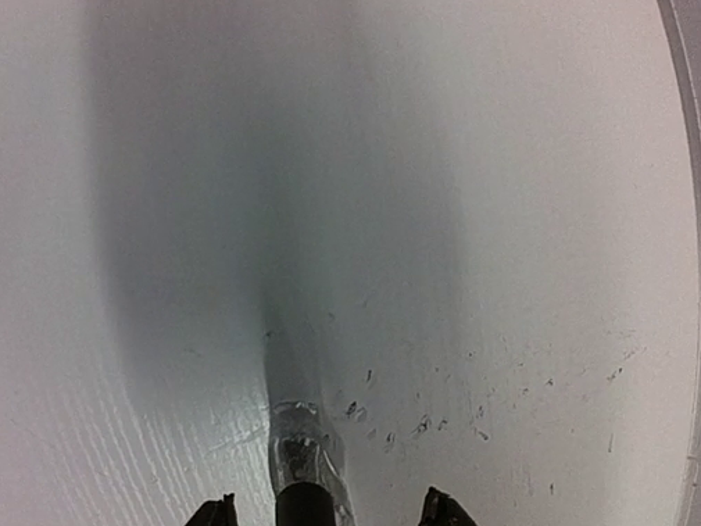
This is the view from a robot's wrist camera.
depth reading for the surface at 401,472 (metres) ... 0.157
closest between the surface at 328,128 and the surface at 558,432 ... surface at 328,128
the surface at 458,454 depth (from camera) (metres) ... 0.159
the surface at 458,100 depth value (metres) ... 0.145
the surface at 465,263 distance from viewpoint (metres) ... 0.151
the surface at 251,412 / the surface at 401,472 distance (metres) ... 0.057
distance from camera to the surface at 251,412 (metres) ... 0.147
the surface at 465,263 to the surface at 458,100 dist (metres) ... 0.052
